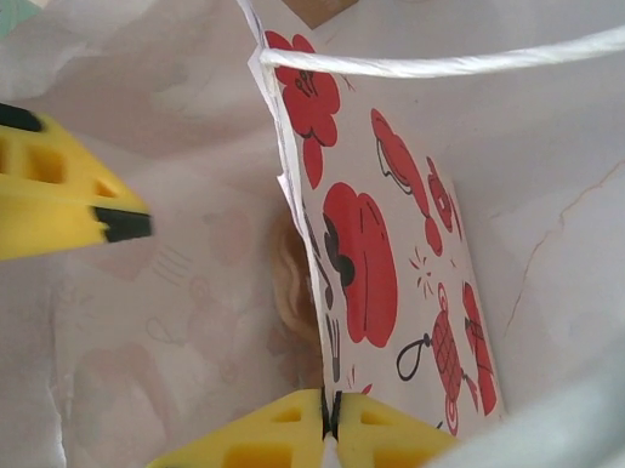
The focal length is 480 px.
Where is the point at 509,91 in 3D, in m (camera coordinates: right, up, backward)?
(0.138, 0.100, -0.332)

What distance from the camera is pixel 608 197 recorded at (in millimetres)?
290

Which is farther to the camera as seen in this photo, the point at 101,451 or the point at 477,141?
the point at 477,141

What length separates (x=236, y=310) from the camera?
11.08 inches

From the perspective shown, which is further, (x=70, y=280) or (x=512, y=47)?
(x=512, y=47)

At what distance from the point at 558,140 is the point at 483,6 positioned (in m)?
0.121

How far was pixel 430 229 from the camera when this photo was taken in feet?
0.752

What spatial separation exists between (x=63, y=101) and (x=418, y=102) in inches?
10.26

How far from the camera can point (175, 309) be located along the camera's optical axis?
0.248m

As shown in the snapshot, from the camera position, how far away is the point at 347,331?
11.7 centimetres

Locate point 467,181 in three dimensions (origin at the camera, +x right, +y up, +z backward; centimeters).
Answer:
(11.0, 3.7, -33.6)

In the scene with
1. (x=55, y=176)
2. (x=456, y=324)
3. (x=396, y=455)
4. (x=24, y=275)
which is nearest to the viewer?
(x=396, y=455)

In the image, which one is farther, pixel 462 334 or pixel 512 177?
pixel 512 177

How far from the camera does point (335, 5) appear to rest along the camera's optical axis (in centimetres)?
41.0

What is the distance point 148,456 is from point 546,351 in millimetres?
235

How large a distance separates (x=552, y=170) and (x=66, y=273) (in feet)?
0.948

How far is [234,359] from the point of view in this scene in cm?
27.0

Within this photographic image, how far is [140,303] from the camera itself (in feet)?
0.764

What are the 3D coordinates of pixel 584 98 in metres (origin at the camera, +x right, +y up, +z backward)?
(0.178, 0.088, -0.307)

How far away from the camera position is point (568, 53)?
0.314 m

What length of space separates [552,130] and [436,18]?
0.131 metres

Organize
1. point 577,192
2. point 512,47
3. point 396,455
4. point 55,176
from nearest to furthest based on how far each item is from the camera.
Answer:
point 396,455 < point 55,176 < point 577,192 < point 512,47

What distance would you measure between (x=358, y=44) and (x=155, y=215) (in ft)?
0.815
